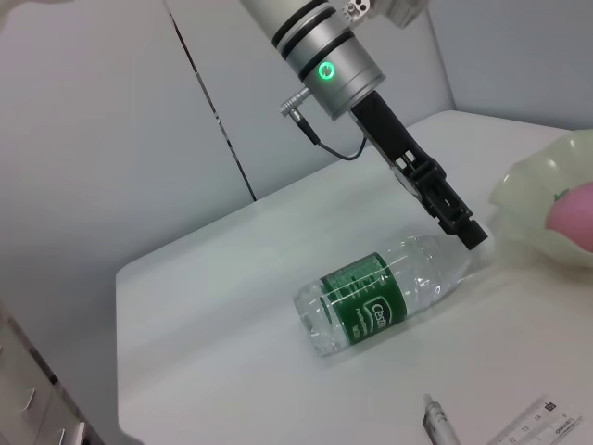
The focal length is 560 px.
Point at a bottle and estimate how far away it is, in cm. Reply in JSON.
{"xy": [346, 306], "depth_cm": 44.9}
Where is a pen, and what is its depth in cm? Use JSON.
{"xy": [439, 430], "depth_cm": 35.5}
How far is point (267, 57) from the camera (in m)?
0.851
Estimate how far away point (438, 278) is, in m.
0.488
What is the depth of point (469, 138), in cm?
79.0
